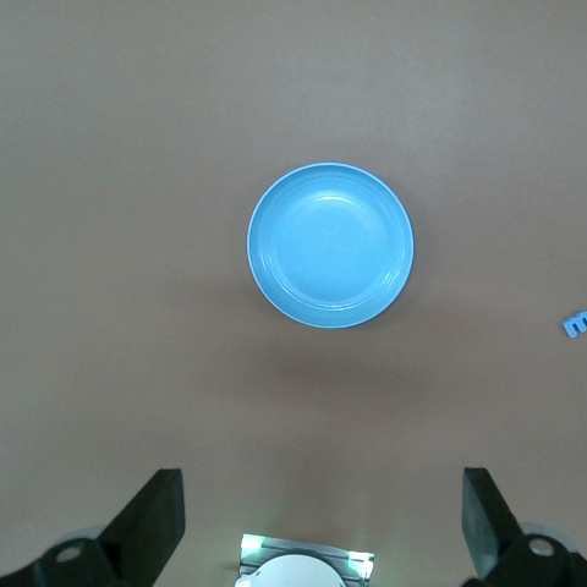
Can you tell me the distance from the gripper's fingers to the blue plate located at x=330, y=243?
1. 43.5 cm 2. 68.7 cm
1
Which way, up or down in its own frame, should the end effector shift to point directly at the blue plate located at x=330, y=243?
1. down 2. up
2
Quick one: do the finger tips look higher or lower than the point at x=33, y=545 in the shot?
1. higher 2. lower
1
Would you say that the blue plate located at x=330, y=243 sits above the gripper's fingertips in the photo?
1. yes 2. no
1
